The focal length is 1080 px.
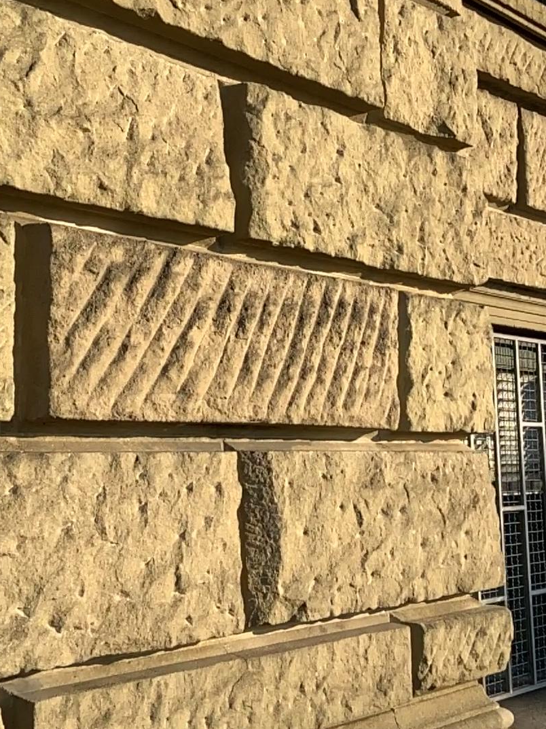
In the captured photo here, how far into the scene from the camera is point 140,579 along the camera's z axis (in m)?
2.51

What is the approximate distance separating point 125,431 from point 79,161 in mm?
633

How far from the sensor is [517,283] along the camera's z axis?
4559mm

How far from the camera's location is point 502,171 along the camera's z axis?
14.7 feet

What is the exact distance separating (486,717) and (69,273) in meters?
2.00

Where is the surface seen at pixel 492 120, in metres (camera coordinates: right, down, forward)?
(0.91, -1.01, 4.40)

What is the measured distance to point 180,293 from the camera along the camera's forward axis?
2640mm

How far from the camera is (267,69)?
119 inches

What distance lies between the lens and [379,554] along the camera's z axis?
3.13 metres

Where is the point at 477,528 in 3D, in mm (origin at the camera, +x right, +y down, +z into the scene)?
(653, 524, 3467)

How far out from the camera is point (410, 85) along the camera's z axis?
3570 mm

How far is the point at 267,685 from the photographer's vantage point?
2.78 metres

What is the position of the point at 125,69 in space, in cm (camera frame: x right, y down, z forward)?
(-36, -71, 261)

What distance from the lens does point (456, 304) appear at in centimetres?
358

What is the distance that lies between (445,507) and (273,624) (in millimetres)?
762

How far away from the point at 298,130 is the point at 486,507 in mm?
1377

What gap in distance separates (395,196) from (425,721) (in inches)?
62.8
